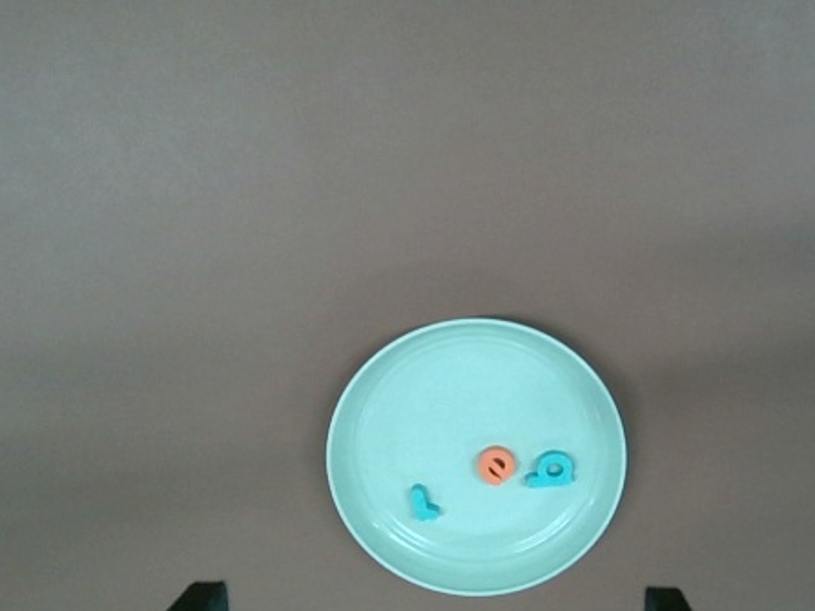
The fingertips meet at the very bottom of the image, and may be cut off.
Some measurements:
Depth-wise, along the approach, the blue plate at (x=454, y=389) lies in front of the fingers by 31 cm.
